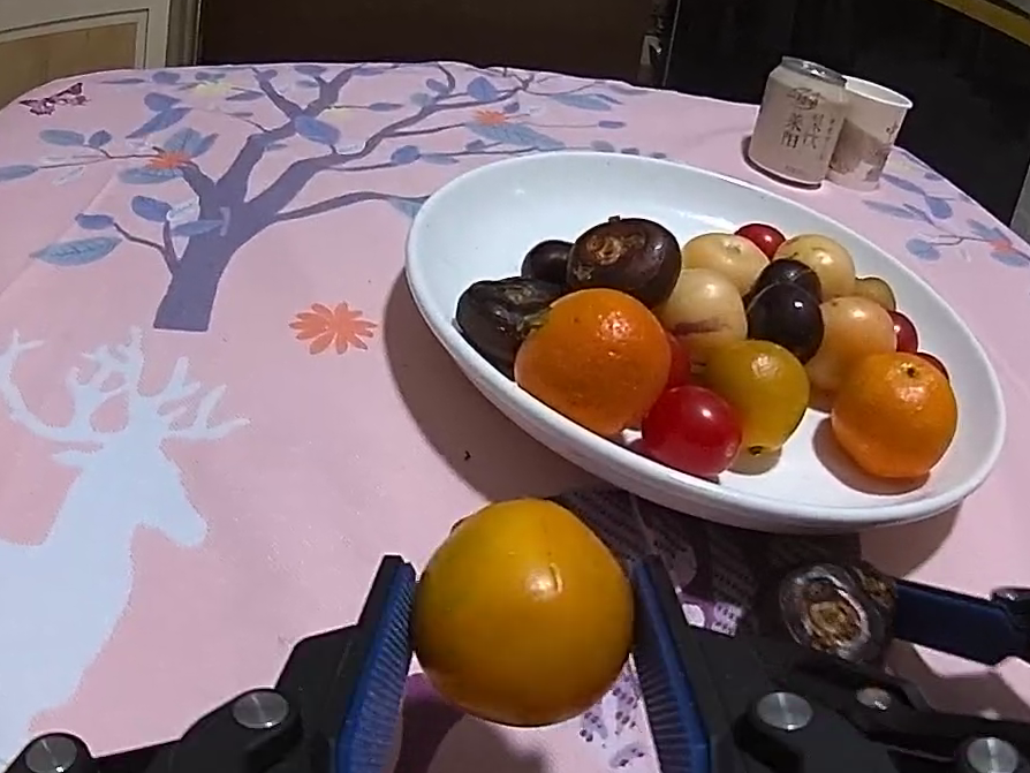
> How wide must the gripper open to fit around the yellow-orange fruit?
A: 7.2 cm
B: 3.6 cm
B
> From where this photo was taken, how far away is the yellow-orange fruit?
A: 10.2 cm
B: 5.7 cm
A
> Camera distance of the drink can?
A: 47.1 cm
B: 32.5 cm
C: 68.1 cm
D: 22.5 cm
A
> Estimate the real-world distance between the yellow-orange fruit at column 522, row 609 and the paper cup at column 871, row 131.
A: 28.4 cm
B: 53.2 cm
B
